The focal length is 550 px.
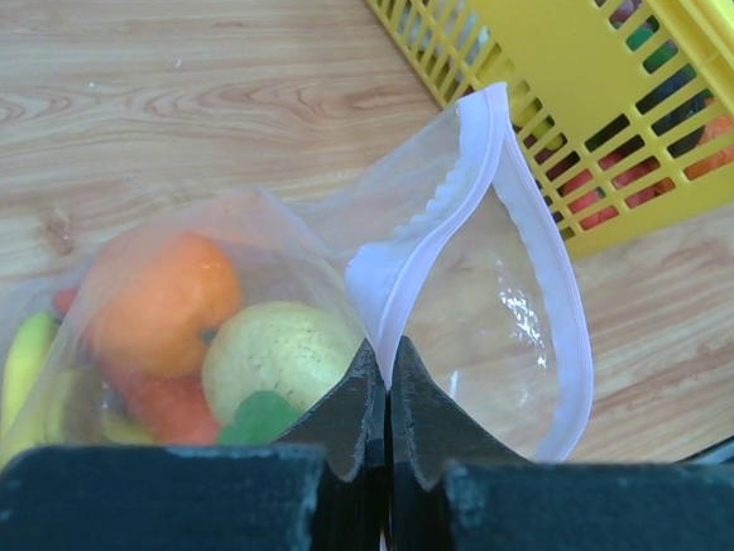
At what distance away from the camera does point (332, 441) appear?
8.0 cm

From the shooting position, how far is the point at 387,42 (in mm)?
485

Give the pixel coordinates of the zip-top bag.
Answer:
(481,279)

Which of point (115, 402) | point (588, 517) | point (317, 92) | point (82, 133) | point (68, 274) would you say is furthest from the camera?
point (317, 92)

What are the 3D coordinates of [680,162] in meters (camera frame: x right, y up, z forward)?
(0.173, 0.062, 0.292)

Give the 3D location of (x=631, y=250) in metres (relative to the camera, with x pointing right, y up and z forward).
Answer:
(0.240, 0.022, 0.484)

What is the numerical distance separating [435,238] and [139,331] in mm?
170

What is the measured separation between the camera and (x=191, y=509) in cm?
3.2

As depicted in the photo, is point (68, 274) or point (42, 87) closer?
point (68, 274)

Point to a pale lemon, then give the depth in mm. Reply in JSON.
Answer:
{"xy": [279, 351], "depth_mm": 230}

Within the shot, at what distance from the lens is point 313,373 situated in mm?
224

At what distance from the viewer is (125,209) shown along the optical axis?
1.250 ft

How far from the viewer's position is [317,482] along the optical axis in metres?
0.033

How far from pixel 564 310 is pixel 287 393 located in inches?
4.39

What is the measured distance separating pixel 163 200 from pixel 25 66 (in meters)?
0.136

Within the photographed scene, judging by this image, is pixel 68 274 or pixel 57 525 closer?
pixel 57 525

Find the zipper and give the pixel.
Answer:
(571,303)

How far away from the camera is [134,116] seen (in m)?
0.404

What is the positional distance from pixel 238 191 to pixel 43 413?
0.196m

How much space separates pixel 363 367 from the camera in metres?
0.118
